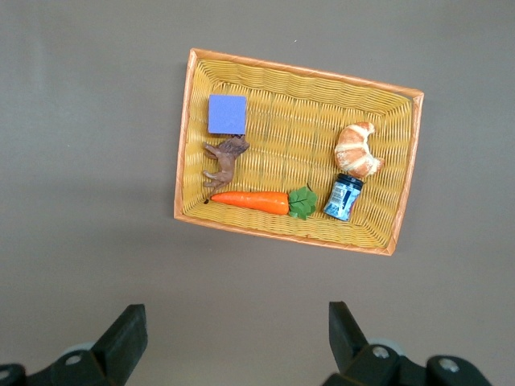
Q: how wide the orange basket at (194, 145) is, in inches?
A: 15.4 in
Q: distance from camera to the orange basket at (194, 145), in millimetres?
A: 537 mm
